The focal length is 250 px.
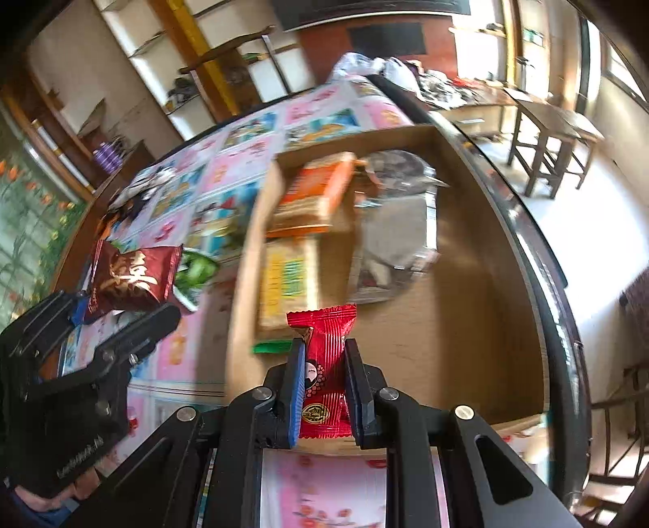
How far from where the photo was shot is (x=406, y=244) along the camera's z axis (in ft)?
0.571

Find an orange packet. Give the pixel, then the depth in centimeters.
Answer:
[320,191], 22.2 centimeters

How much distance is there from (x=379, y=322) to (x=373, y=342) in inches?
0.60

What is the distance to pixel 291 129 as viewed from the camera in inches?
15.58

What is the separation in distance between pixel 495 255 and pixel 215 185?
1.308 ft

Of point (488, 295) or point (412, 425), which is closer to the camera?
point (412, 425)

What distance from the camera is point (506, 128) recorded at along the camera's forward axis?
113.5 cm

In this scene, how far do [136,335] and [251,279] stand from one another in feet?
0.402

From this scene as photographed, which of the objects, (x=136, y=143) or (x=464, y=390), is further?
(x=136, y=143)

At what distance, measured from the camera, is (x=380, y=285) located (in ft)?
0.586

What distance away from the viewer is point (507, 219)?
19.1 cm

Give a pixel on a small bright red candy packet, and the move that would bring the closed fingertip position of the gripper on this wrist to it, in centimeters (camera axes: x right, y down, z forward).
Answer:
[324, 362], offset (0.1, 0.1, -2.0)

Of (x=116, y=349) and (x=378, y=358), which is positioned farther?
(x=378, y=358)

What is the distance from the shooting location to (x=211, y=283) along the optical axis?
10.26 inches

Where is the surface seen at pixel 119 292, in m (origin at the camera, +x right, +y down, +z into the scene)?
(-0.106, 0.006, 0.099)

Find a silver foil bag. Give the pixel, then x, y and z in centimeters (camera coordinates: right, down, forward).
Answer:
(393, 228), at (5.6, -4.0, 18.1)

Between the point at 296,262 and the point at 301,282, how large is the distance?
0.021m

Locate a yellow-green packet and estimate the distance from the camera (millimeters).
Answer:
[288, 280], 201 millimeters

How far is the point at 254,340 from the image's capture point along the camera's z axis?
0.631ft

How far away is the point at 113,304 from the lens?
0.103m

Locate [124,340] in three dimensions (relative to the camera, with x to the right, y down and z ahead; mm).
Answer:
(-91, 28, 87)
